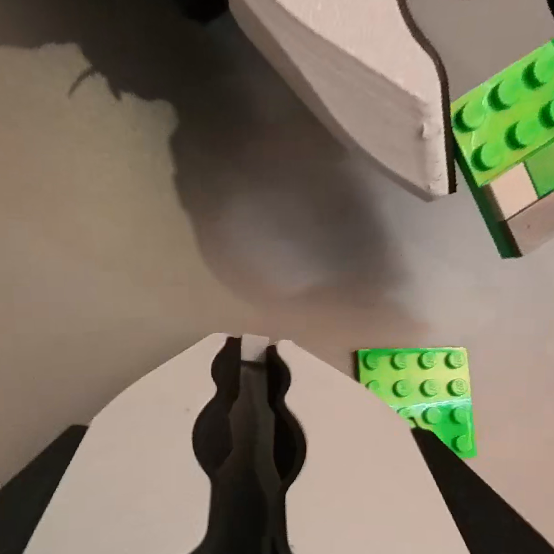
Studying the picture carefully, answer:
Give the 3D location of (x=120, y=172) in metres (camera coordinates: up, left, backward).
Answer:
(0.029, 0.049, -0.162)

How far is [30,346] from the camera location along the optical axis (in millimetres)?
140

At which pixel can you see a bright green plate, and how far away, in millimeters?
(424, 392), 142 millimeters

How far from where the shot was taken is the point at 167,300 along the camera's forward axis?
0.15 m

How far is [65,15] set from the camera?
18.0 cm

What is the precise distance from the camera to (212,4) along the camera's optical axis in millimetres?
133

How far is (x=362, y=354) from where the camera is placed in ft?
0.48

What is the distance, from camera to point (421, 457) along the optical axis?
0.09 m

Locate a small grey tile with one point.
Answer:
(253, 346)

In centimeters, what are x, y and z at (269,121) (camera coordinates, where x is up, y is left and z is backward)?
(4.6, 0.3, -17.4)

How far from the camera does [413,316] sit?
0.15 m

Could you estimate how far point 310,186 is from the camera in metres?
0.17
